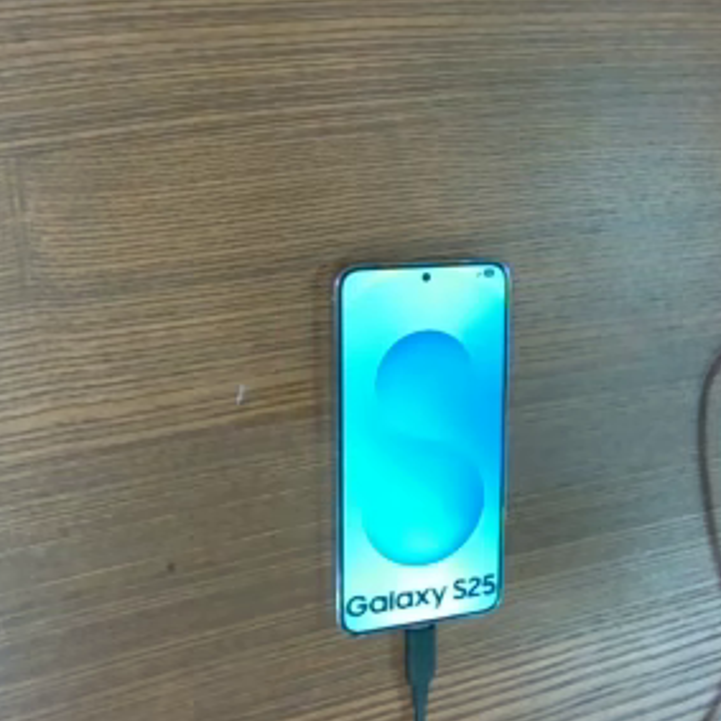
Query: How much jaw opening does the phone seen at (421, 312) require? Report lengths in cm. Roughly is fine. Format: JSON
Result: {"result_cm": 7}
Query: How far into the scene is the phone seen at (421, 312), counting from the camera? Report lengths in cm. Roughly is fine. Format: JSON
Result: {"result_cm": 31}
